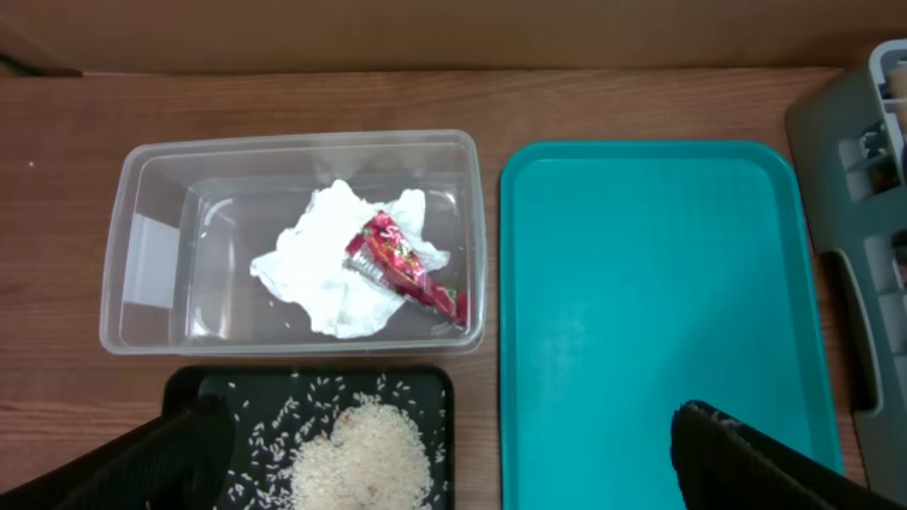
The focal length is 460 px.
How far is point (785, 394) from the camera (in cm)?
43.6
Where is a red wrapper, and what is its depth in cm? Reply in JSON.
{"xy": [383, 259], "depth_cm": 43.0}
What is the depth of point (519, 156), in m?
0.49
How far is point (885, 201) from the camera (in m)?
0.39
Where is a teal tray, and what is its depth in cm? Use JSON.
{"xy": [659, 313], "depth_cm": 45.9}
